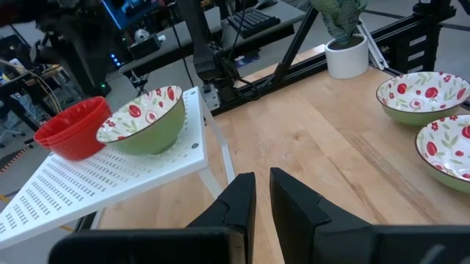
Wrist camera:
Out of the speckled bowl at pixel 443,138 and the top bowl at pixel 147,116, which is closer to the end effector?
The top bowl is nearest.
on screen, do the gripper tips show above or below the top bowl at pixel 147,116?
In the frame, the gripper tips are below the top bowl at pixel 147,116.
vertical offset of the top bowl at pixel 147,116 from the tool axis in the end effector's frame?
Shift 4.3 cm down.
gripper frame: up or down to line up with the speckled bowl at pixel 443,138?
Shift down.
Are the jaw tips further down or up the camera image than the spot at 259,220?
The jaw tips are further up in the camera image.
